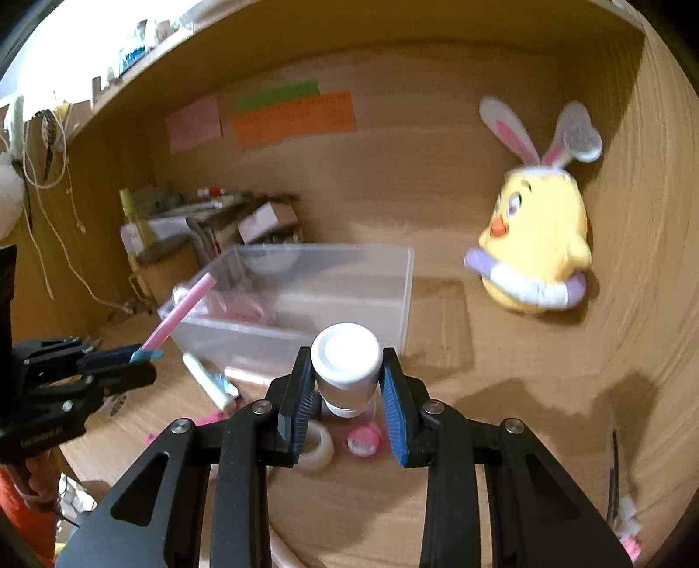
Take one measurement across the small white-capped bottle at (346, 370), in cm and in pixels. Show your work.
Physical span ≈ 2.5 cm
Endpoints: (314, 370), (379, 370)
Span in the image = 379 − 314 = 65 px
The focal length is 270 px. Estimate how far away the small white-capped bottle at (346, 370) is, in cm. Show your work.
Depth = focal length × physical span ÷ span in the image = 270 × 2.5 ÷ 65 = 10.4 cm
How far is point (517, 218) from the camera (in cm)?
23.5
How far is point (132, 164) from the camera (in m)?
0.398
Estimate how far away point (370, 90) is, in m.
0.301
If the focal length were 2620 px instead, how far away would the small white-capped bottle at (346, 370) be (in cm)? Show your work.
Depth = focal length × physical span ÷ span in the image = 2620 × 2.5 ÷ 65 = 100.8 cm
